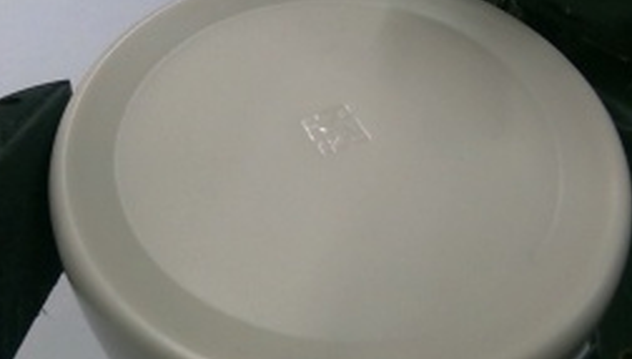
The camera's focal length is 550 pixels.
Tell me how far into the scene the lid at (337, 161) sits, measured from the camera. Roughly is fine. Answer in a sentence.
It's about 8 cm away.

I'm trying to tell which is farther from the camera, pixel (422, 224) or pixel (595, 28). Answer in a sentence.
That would be pixel (595, 28).

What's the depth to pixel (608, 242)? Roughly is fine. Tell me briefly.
Around 7 cm.

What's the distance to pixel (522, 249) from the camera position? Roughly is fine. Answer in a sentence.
Its depth is about 7 cm.

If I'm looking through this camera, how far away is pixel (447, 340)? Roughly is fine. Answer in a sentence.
It's roughly 6 cm from the lens.

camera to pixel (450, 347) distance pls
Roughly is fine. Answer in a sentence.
It's roughly 6 cm from the lens.

